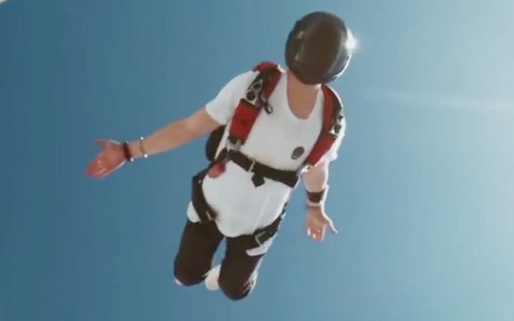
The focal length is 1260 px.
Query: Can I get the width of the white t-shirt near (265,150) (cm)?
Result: Approximately 53.2cm.
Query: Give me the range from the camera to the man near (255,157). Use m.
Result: Approximately 4.950m.
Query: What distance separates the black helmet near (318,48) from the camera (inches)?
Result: Approximately 180.8in.
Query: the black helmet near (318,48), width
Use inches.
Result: Approximately 9.4in.
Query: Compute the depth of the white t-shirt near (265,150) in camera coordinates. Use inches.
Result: Approximately 193.8in.
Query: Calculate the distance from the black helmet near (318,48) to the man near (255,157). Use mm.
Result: Approximately 583mm.
